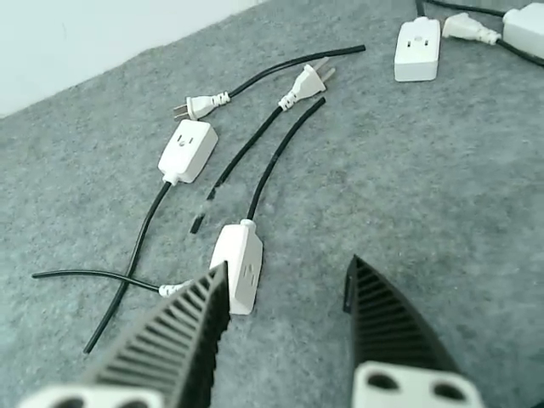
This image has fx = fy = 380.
[request] Estimate the depth separation of point (x=289, y=320) relative to point (x=488, y=342). (in cm) Digits only.
[reply] 3.6
[request] How far back from the lens is the white outlet socket at (x=238, y=265) (cm)? Digits only.
[reply] 22.0
[request] I'd like the distance from the camera to point (x=173, y=106). (in cm) Digits only.
[reply] 37.0
[request] Any idea how far point (x=258, y=206) is from the white outlet socket at (x=238, y=265) (cm)? Digits only.
[reply] 6.4
